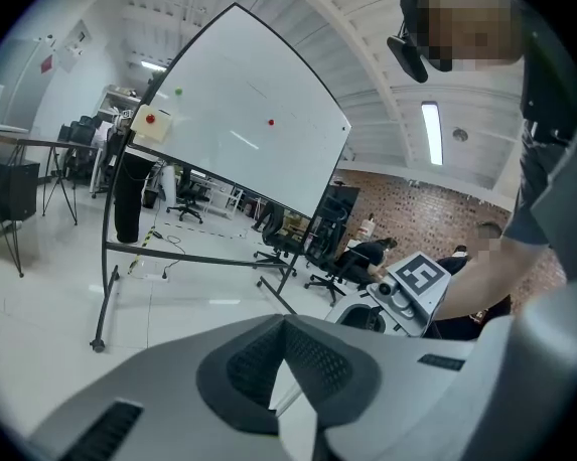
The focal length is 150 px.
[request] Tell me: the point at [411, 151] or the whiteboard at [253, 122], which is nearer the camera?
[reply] The whiteboard at [253, 122].
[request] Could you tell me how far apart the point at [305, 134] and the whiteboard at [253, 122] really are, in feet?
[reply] 1.4 feet.
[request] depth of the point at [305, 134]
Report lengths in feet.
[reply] 3.3 feet.
